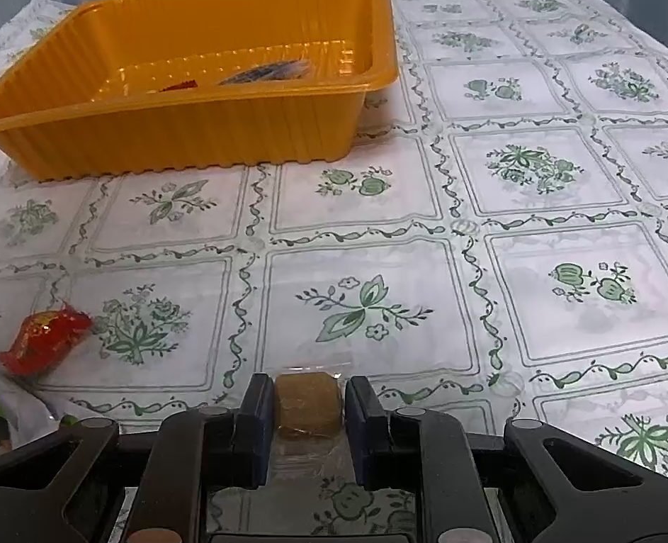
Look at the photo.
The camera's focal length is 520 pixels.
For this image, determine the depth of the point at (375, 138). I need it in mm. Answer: about 303 mm
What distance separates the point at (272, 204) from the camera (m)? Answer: about 0.272 m
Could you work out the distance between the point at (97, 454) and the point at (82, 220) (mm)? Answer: about 240 mm
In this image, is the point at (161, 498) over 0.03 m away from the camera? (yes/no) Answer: yes
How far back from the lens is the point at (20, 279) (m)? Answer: about 0.251 m
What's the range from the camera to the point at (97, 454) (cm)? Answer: about 7.5 cm
